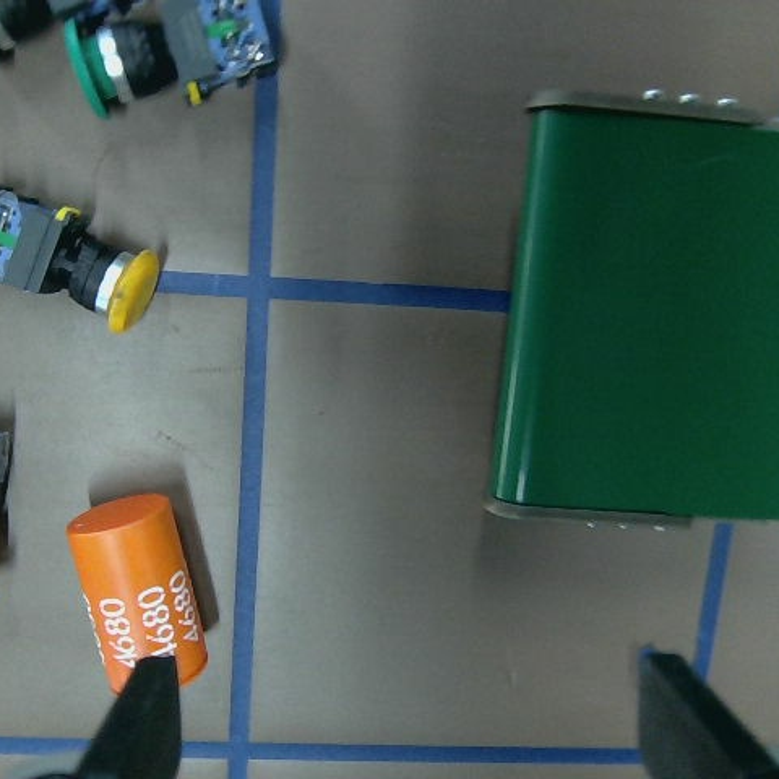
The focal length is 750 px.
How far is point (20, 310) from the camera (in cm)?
33.7
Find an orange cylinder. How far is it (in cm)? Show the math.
Location: (125, 542)
Edge pixels: (87, 608), (189, 581)
Size in pixels = sqrt((189 - 87)**2 + (608 - 581)**2) = 106 px
Real size ~ 4.4 cm
Depth = focal length * real size / size in pixels = 750 * 4.4 / 106 = 31.1 cm
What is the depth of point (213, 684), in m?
0.38
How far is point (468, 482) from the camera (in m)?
0.37
